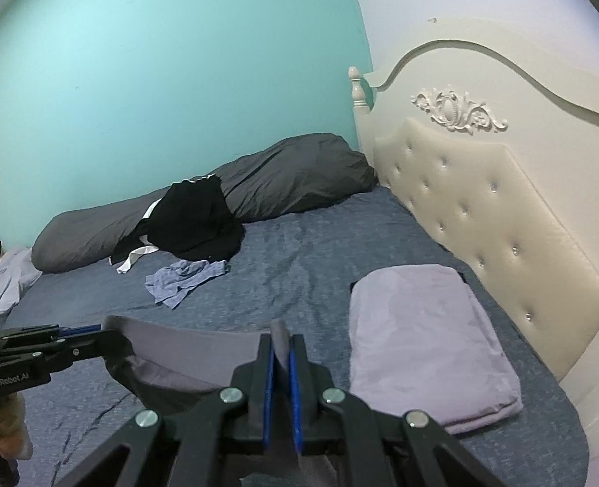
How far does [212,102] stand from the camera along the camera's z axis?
3.727 ft

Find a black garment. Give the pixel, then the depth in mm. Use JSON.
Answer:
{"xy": [194, 222], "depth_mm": 1039}

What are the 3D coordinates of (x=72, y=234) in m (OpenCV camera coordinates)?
(-1.161, -0.086, 1.040)

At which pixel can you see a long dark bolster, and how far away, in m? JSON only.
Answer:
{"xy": [282, 182], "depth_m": 1.055}

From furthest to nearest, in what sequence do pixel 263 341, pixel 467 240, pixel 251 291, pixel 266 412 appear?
1. pixel 251 291
2. pixel 467 240
3. pixel 263 341
4. pixel 266 412

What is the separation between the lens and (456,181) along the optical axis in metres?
0.610

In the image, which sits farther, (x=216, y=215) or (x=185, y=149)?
(x=185, y=149)

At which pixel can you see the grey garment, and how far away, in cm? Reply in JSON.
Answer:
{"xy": [190, 346], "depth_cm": 14.3}

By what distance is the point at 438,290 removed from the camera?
446mm

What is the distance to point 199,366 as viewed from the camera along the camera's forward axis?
5.31 inches

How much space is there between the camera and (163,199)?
1.092 m

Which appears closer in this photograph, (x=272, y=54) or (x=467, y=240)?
(x=467, y=240)

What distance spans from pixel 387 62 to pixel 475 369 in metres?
0.910

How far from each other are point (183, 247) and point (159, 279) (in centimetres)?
21.3

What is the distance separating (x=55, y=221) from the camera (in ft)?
3.505

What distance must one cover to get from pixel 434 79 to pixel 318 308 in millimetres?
687

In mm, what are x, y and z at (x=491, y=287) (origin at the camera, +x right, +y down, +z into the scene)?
(464, 91, 528)

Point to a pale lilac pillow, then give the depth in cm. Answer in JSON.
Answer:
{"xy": [424, 337], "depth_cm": 37.0}

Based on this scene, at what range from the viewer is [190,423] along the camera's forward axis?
0.190 ft

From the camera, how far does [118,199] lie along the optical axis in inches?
49.42

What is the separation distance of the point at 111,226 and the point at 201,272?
0.630 metres
